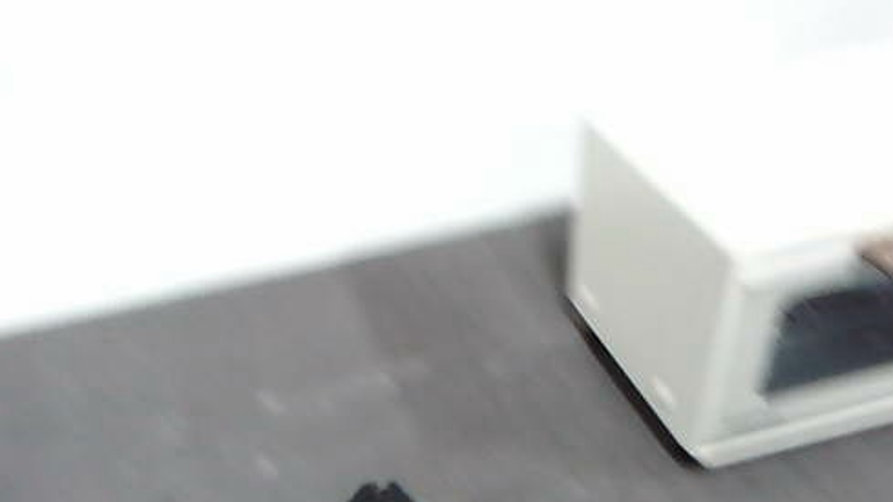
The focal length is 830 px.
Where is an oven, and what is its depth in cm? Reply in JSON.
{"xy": [731, 289], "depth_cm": 49.1}
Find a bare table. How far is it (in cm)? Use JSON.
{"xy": [147, 453], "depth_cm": 67.7}
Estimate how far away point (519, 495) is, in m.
0.608
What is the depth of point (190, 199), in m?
0.788
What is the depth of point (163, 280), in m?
0.833
